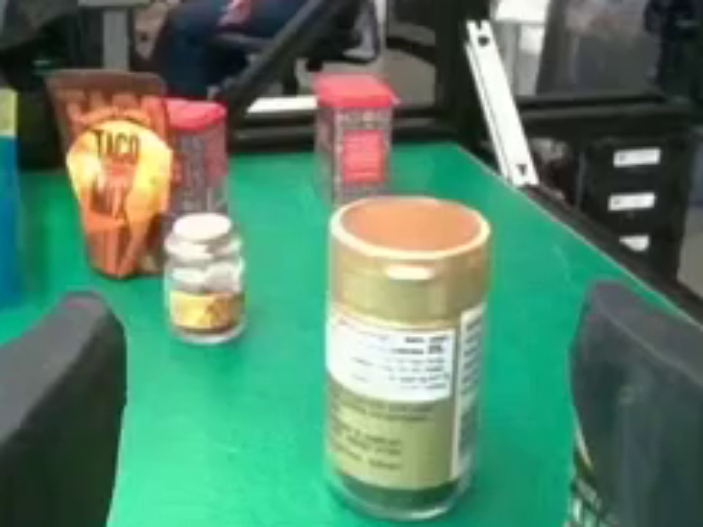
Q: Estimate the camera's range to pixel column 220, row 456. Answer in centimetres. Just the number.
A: 40.2
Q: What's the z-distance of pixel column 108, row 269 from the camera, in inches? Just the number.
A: 22.3
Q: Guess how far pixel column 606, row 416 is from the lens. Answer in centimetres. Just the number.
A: 10.1
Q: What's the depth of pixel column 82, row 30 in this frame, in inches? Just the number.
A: 26.2
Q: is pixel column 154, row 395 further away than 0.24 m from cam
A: yes
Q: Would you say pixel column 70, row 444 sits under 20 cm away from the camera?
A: yes
